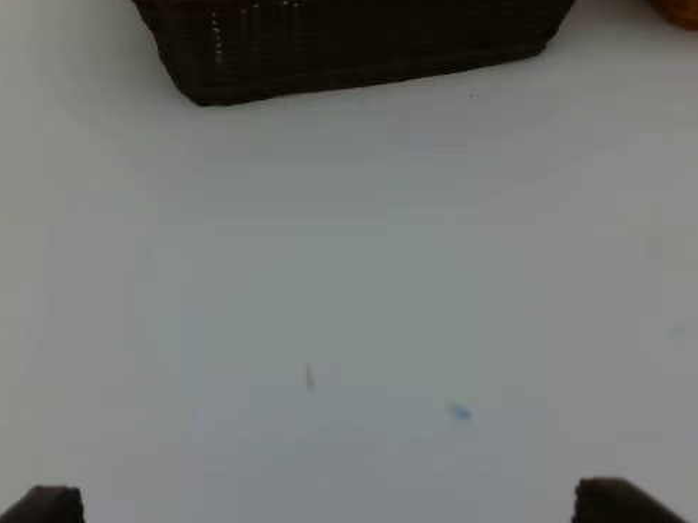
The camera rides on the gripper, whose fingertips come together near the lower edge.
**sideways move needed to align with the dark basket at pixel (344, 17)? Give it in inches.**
It's 0.9 inches right.

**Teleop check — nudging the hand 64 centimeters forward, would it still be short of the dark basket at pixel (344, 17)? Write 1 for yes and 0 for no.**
0

